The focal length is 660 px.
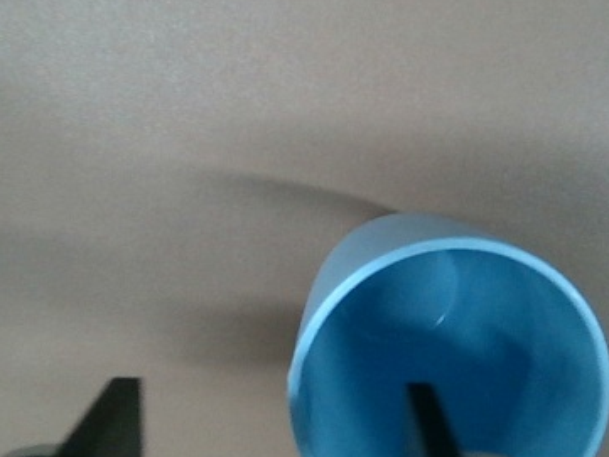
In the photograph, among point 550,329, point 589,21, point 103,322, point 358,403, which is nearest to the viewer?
point 550,329

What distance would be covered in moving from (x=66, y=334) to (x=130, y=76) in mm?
108

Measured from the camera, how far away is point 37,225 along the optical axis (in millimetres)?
261

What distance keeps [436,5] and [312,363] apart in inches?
5.61

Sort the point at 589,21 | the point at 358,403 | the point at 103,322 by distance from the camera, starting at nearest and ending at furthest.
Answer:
the point at 358,403 → the point at 589,21 → the point at 103,322

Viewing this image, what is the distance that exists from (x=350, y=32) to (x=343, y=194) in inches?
2.47

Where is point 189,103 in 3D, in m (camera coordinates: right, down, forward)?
(-0.045, -0.049, 0.252)

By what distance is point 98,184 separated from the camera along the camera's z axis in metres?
0.258

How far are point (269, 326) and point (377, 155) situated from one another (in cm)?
8.1

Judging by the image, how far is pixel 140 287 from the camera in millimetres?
266

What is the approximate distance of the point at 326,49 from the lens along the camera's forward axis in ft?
0.813

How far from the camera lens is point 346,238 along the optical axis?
252 millimetres

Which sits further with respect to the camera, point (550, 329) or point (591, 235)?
point (591, 235)

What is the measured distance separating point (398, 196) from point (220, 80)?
8.3cm

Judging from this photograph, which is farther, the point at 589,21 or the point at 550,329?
the point at 589,21

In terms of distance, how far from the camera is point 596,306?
0.874 feet

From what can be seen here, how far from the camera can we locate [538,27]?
24.6 centimetres

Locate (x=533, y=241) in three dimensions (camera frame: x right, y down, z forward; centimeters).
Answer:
(9.2, 0.5, 26.1)

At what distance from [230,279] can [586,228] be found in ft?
0.473

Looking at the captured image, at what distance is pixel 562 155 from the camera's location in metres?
0.255

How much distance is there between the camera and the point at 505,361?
0.717 feet

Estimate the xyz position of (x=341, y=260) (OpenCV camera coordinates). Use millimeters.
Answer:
(11, 9, 197)
